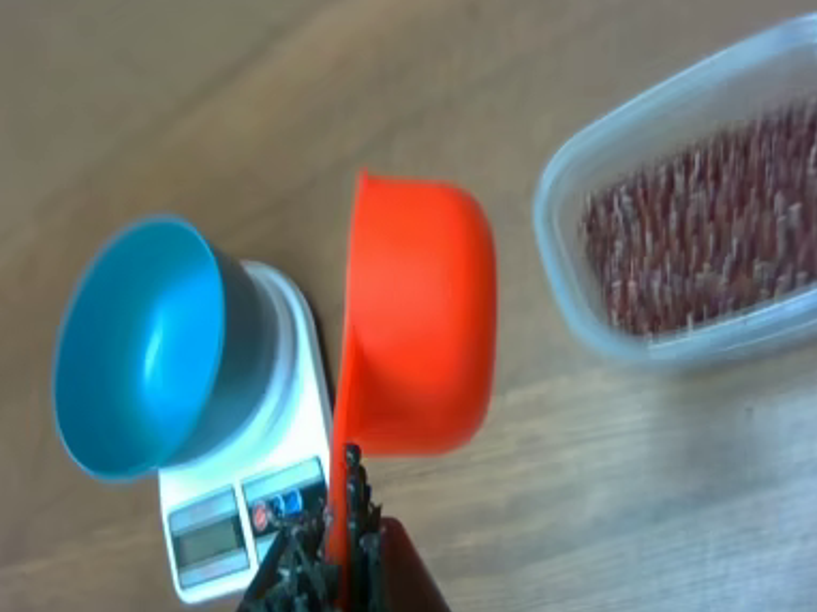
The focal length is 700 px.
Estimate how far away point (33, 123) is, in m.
0.650
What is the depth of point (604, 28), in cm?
41.6
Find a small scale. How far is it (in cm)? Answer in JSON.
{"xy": [251, 482], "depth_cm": 45.1}
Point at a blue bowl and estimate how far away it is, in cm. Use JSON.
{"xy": [165, 332], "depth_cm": 50.7}
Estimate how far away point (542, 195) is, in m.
0.324
